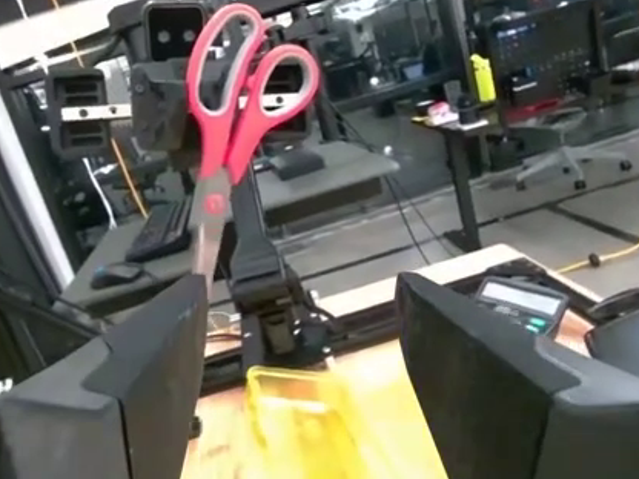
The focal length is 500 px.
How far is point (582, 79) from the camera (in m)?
2.134
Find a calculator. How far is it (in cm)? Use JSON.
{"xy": [521, 300], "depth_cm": 61.3}
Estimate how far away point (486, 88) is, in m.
2.512
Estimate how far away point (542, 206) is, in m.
3.092
